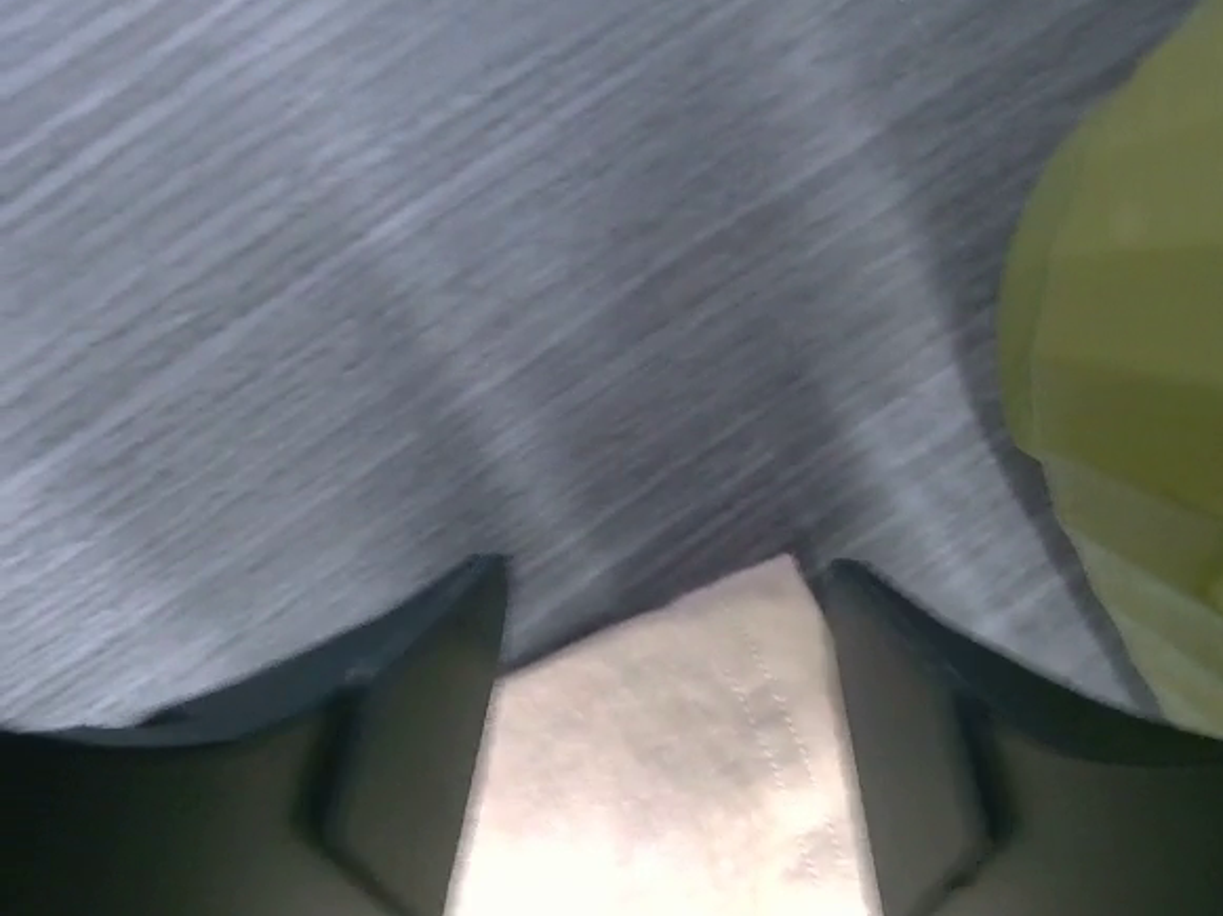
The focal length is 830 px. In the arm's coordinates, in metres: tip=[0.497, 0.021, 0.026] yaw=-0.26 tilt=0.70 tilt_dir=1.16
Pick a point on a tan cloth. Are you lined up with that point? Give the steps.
Tan cloth: pixel (666, 839)
Going straight down, the gripper lands at: (657, 568)
Error right in the image: about 0.001 m
Error up in the image: about -0.060 m
Image right, in the arm's axes = (cos(yaw), sin(yaw)) = (cos(-0.26), sin(-0.26)) = (0.966, -0.257)
Image up, in the arm's axes = (-sin(yaw), cos(yaw)) = (0.257, 0.966)
Move = error right * image right + error up * image up = 0.001 * (0.966, -0.257) + (-0.060) * (0.257, 0.966) = (-0.014, -0.058) m
New position = tip + move = (0.497, 0.021) + (-0.014, -0.058) = (0.483, -0.037) m
Length of the move = sqrt((-0.014)^2 + (-0.058)^2) = 0.060 m
Lined up (within 0.02 m)? 0.060 >= 0.02, so no
